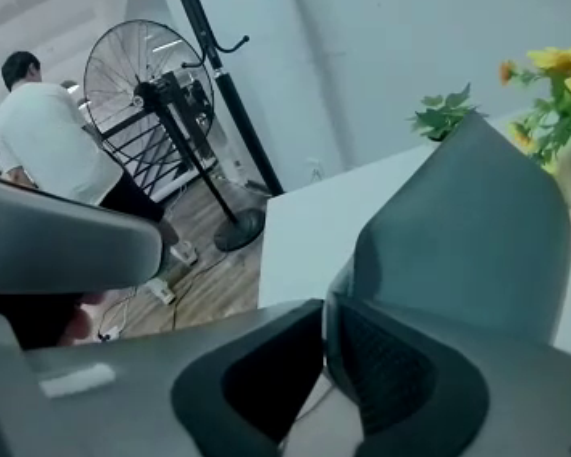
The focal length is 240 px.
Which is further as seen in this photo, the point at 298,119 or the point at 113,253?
the point at 298,119

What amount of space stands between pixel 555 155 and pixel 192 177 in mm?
3250

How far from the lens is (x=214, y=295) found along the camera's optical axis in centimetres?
152.3

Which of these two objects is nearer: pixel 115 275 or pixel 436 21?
pixel 115 275

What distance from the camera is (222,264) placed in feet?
5.55

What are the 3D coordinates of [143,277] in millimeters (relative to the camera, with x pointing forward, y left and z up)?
(93, 55, -20)

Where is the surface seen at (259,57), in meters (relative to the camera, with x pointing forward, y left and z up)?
(0.968, 0.150, 0.783)

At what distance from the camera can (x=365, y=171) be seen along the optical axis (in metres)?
0.36

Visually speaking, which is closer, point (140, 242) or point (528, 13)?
point (140, 242)

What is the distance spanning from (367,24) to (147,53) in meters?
2.87

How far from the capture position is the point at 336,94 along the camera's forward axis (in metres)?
0.80

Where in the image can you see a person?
(39, 135)

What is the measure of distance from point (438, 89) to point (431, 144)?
0.42 m

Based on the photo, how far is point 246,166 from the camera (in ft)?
6.63

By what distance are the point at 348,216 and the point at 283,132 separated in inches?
41.87

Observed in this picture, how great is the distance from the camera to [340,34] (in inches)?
24.16

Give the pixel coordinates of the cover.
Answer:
[472, 235]

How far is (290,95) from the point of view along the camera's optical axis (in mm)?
1003

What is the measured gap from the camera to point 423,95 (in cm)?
55.6
